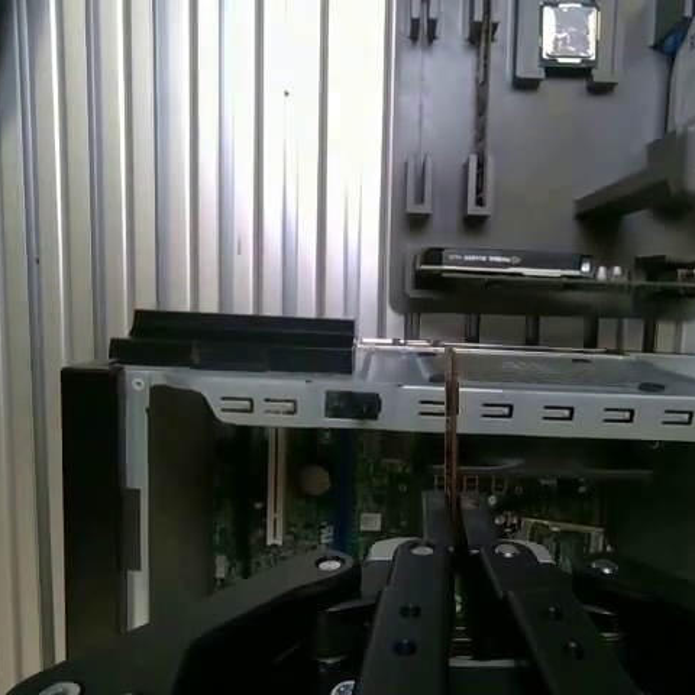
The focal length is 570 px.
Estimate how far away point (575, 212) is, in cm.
35.6
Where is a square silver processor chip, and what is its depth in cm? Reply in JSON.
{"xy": [569, 22], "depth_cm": 33.3}
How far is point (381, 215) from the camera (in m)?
0.359
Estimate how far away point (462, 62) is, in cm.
34.3
